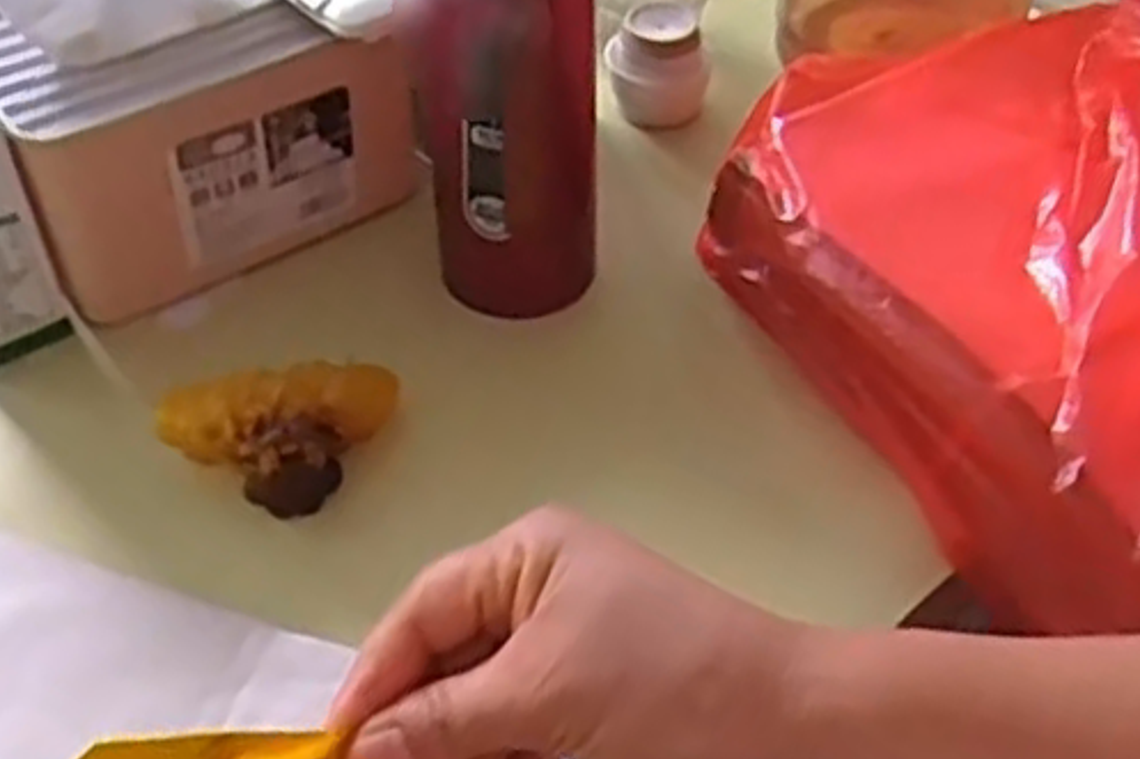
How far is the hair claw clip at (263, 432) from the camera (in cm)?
50.4
